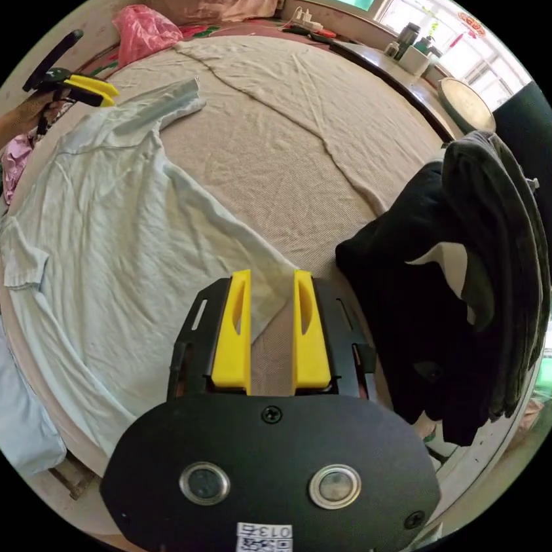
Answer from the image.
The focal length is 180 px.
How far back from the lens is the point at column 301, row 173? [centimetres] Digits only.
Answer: 21.0
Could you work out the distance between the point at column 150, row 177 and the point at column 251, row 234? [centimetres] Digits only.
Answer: 15.1
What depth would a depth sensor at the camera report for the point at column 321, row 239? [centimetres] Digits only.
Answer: 20.6
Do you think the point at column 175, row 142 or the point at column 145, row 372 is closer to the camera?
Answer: point at column 145, row 372
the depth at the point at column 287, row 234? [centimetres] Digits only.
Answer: 19.9
